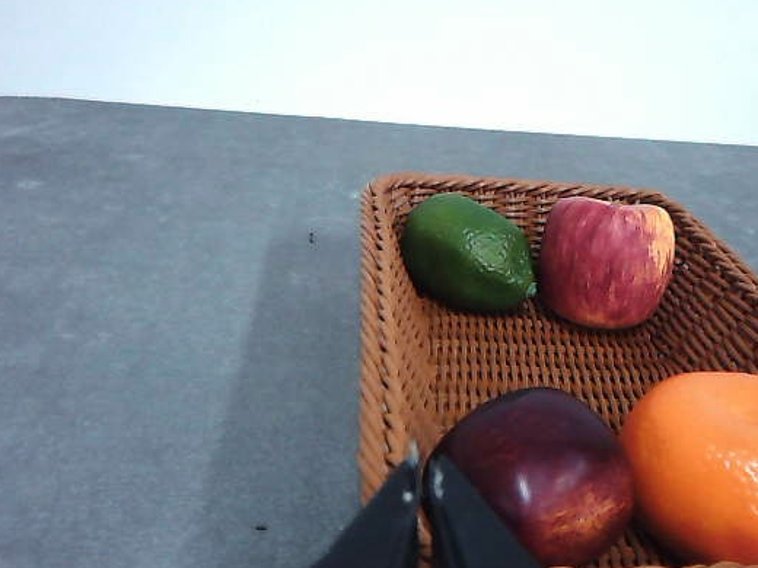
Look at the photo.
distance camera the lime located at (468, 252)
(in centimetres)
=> 35.0 centimetres
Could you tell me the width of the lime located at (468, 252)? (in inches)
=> 2.3 inches
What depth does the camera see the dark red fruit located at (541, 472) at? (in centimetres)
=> 20.0 centimetres
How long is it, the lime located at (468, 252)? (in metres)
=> 0.082 metres
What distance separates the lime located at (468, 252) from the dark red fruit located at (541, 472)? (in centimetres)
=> 17.1 centimetres
